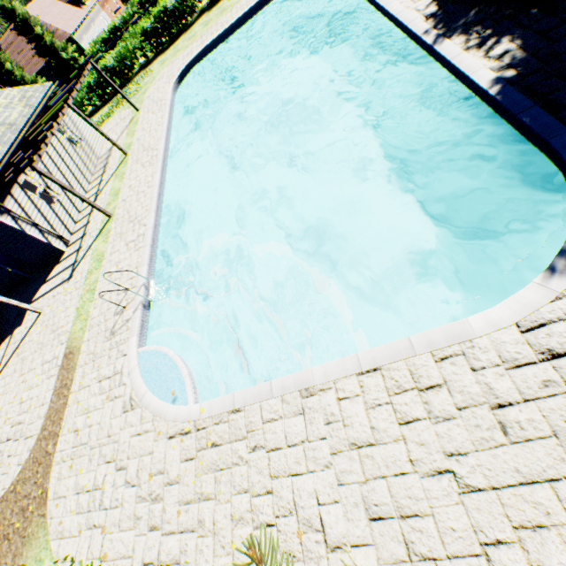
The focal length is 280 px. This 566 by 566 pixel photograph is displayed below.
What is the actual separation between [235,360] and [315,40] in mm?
19250

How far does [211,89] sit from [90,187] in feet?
32.0

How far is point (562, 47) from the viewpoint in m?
5.23

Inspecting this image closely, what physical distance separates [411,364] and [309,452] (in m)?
2.07

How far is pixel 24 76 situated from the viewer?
36.3 meters

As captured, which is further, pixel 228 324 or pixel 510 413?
pixel 228 324

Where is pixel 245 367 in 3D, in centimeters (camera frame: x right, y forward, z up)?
(-88, 661, -197)

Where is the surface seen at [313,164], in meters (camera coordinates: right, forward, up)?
(1.19, 11.02, 4.63)

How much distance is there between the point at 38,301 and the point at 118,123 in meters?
13.3

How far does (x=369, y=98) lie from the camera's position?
11227mm

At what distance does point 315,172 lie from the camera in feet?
35.1

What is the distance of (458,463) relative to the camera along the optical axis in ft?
11.5

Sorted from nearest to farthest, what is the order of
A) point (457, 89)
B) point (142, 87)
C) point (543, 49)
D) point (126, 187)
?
point (543, 49) → point (457, 89) → point (126, 187) → point (142, 87)

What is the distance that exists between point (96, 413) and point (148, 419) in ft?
6.69

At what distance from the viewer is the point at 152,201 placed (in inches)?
433

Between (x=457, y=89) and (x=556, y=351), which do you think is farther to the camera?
(x=457, y=89)

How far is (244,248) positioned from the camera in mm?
10672

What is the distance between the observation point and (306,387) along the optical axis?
4.81 meters

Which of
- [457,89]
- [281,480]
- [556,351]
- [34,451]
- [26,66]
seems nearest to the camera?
[556,351]

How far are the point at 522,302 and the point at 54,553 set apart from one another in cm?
1000

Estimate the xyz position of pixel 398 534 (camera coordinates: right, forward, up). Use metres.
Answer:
(1.42, 3.48, -3.10)

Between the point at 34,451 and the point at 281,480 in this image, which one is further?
the point at 34,451

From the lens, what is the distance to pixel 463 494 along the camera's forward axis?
335 centimetres
